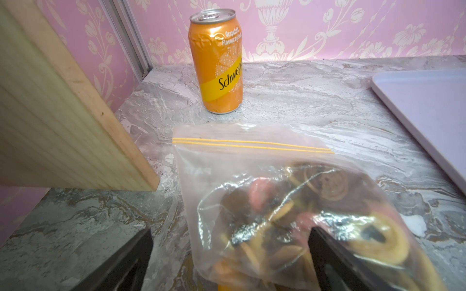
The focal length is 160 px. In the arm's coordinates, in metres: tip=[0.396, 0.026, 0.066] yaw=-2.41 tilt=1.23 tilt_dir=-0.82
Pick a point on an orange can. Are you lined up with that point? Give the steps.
Orange can: pixel (217, 63)
Spot straight below the gripper: (234, 257)
Gap right in the image ≈ -0.014 m
Gap up in the image ≈ 0.168 m
Image right, in the arm's axes = (cos(yaw), sin(yaw)) = (cos(-2.41), sin(-2.41)) = (-0.744, -0.668)
Image up, in the arm's axes = (-sin(yaw), cos(yaw)) = (0.668, -0.744)
Move = gap right × image right + gap up × image up = -0.014 × (-0.744, -0.668) + 0.168 × (0.668, -0.744) = (0.123, -0.116) m
New position = tip + move = (0.396, 0.026) + (0.123, -0.116) = (0.519, -0.090) m
Length of the move = √(0.123² + (-0.116)²) = 0.169 m
Lined up (within 0.02 m)? 0.169 ≥ 0.02, so no
